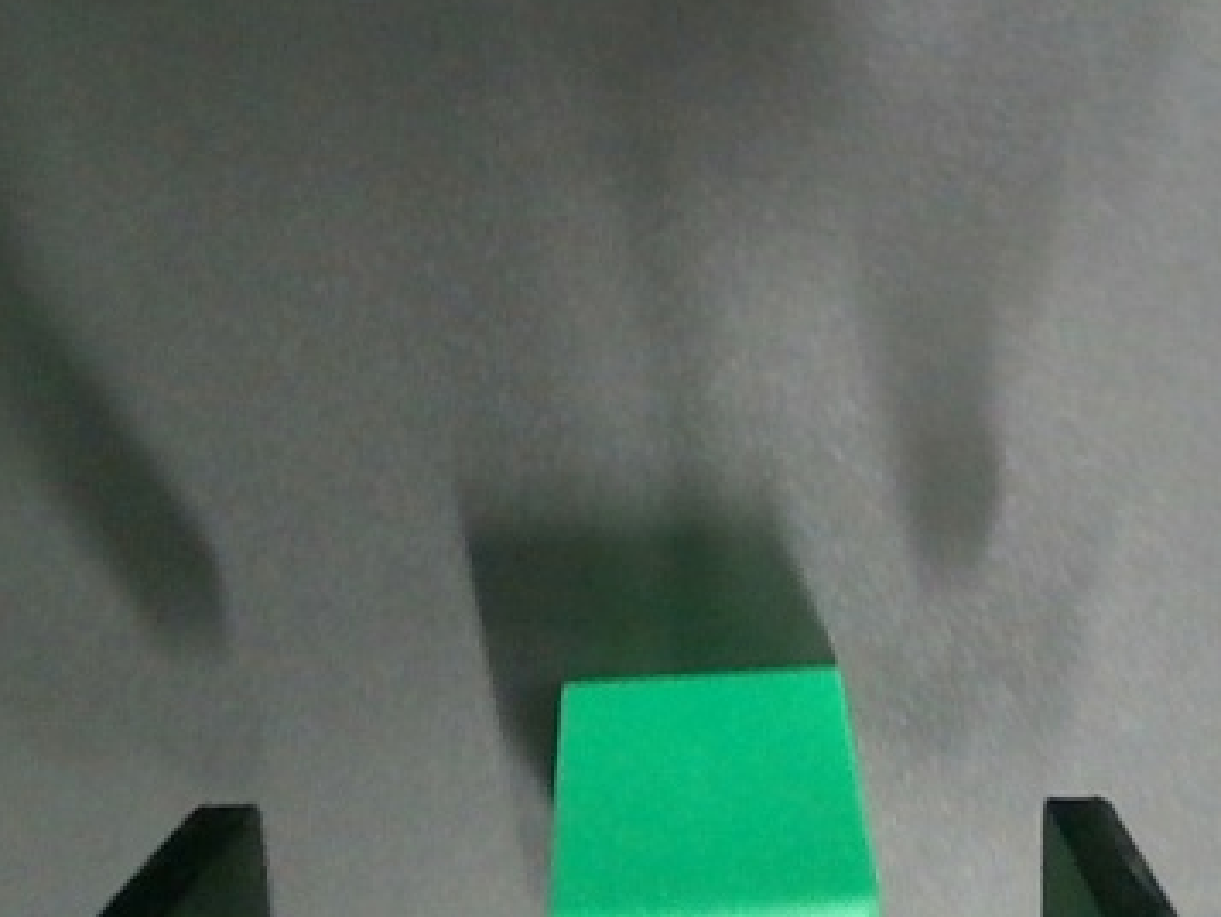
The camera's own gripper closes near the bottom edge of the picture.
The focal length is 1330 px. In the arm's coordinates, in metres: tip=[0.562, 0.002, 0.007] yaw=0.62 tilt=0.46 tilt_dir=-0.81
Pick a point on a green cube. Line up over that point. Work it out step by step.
Green cube: pixel (713, 870)
Spot straight below the gripper: (659, 889)
Offset right in the picture ≈ 0.006 m
Offset up in the picture ≈ 0.023 m
Picture right, in the arm's axes = (cos(yaw), sin(yaw)) = (cos(0.62), sin(0.62)) = (0.814, 0.581)
Picture up, in the arm's axes = (-sin(yaw), cos(yaw)) = (-0.581, 0.814)
Move = offset right * picture right + offset up * picture up = 0.006 * (0.814, 0.581) + 0.023 * (-0.581, 0.814) = (-0.008, 0.022) m
Goal = tip + move = (0.562, 0.002) + (-0.008, 0.022) = (0.554, 0.024) m
Length of the move = sqrt((-0.008)^2 + 0.022^2) = 0.023 m
Lined up before the move (within 0.02 m)? 0.023 >= 0.02, so no
